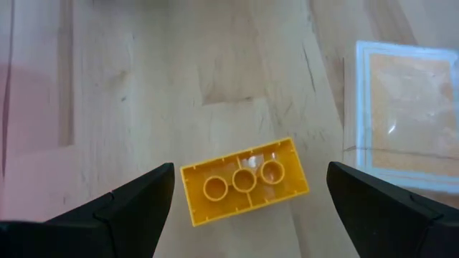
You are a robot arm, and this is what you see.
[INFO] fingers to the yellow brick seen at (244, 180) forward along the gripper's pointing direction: 12 mm.
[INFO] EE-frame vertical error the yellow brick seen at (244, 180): Down: 12 mm.
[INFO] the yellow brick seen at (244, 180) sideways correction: Left: 3 mm.
